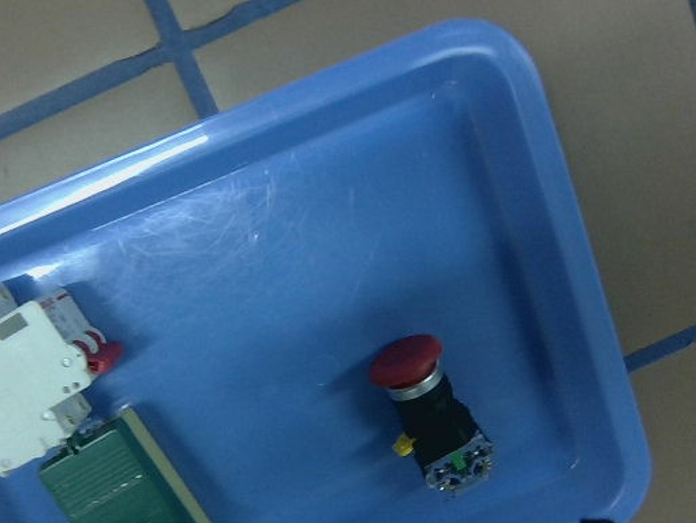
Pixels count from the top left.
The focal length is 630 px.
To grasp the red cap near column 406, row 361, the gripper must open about 36 millimeters.
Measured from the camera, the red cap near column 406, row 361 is 295 millimeters away.
